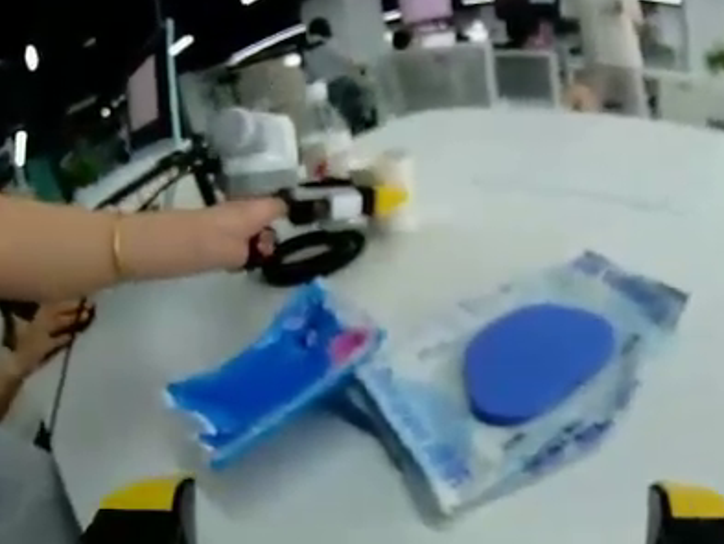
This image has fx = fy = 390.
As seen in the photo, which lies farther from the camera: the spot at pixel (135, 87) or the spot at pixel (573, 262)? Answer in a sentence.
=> The spot at pixel (135, 87) is farther.
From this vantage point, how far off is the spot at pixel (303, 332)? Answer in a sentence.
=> The spot at pixel (303, 332) sits about 10.1 inches away.
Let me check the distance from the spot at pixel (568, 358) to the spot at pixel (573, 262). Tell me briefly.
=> approx 3.9 inches
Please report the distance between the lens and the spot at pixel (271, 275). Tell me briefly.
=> Depth: 15.5 inches.
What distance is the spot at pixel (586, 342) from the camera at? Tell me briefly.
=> About 8.3 inches from the camera.
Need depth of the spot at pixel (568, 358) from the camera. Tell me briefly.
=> Depth: 8.1 inches.
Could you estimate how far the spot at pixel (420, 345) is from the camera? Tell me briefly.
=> 10.0 inches or so.
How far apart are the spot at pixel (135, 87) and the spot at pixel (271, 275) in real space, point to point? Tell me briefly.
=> Roughly 26.3 inches.
